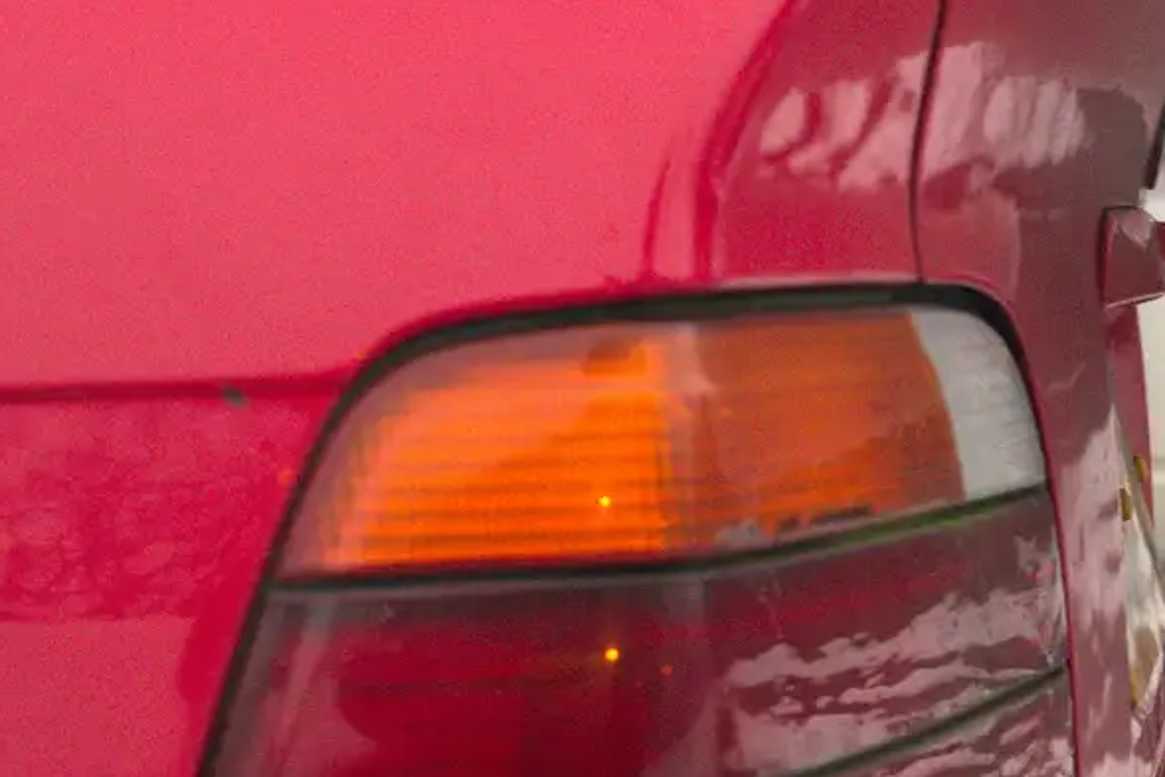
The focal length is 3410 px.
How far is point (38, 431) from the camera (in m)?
0.75
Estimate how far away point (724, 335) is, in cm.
77.6
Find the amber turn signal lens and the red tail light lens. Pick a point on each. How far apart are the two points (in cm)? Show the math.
Amber turn signal lens: pixel (667, 439), depth ≈ 76.8 cm
Red tail light lens: pixel (631, 700), depth ≈ 76.7 cm
Difference in the image plane ≈ 5.9 cm
Depth difference = 76.8 - 76.7 = 0.1 cm
Distance = √(difference in the image plane² + depth difference²) = √(5.9² + 0.1²) = 5.9 cm
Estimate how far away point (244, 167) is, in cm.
75.8
